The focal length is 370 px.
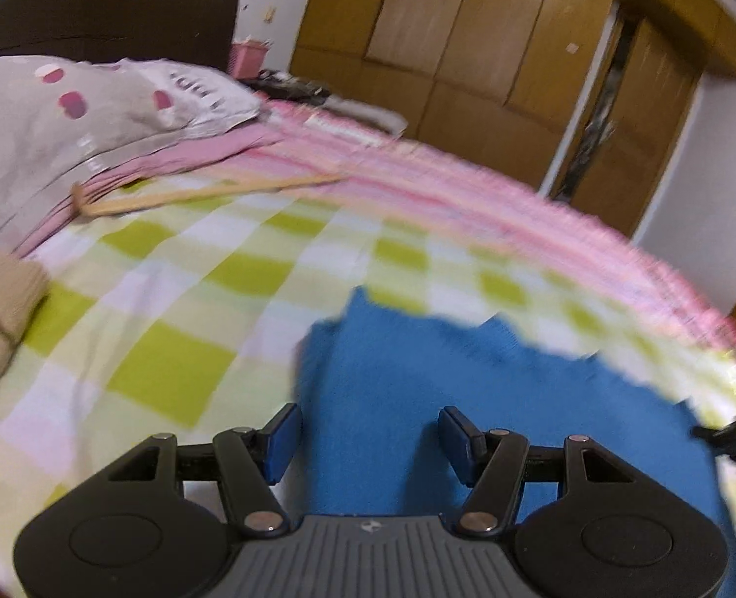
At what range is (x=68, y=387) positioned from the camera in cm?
14.2

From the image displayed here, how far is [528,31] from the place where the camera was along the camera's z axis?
152.1 cm

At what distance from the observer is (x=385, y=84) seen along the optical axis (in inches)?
72.66

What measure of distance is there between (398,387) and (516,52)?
2.20 meters

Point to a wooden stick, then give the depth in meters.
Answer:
(195, 195), 0.367 meters

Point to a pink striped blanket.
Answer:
(465, 182)

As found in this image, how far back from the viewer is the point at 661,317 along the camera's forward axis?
526mm

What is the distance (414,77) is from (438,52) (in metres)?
0.21

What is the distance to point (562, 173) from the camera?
7.766ft

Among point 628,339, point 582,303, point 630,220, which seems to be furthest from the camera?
point 630,220

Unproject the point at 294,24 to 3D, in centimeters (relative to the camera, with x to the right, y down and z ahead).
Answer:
(-41.8, -158.2, 163.1)

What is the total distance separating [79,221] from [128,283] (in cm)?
11.9

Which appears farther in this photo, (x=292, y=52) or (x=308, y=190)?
(x=292, y=52)

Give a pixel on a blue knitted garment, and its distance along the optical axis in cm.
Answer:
(445,374), 21.1 cm

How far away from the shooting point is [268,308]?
0.771 feet

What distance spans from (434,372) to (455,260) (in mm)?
213

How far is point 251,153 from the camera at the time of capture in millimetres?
587

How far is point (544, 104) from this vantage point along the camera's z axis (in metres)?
1.75

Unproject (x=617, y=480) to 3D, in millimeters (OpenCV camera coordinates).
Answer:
(62, 43, 66)

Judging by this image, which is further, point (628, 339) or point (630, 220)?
point (630, 220)
